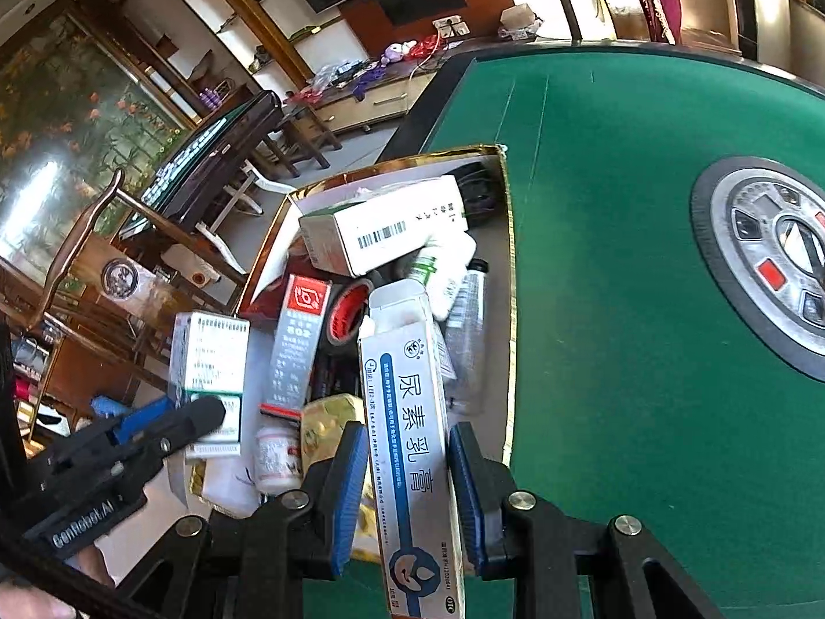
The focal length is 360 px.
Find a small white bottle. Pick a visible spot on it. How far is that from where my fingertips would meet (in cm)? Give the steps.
Where the fingertips would meet: at (408, 443), depth ≈ 12.9 cm
Small white bottle: at (441, 262), depth ≈ 20.9 cm
Forward = object depth - fingertip depth = 20.9 - 12.9 = 8.0 cm
Right of the fingertips ≈ 2.0 cm
Down from the fingertips ≈ -8.6 cm
Straight-line distance = sqrt(forward^2 + right^2 + down^2) = sqrt(8.0^2 + 2.0^2 + (-8.6)^2) = 11.9 cm
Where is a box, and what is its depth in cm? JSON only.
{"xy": [209, 343], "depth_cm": 15.6}
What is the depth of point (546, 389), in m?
0.197
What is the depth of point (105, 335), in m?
1.174
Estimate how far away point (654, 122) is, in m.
0.241
